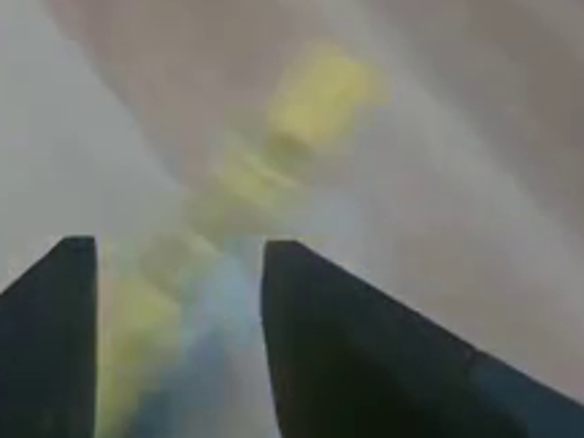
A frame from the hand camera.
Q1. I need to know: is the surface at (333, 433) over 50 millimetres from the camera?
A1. Yes.

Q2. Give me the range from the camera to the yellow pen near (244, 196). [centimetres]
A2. 14.9 centimetres.

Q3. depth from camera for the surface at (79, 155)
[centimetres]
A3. 14.6 centimetres.

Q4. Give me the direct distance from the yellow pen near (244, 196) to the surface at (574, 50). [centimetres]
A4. 6.3 centimetres.

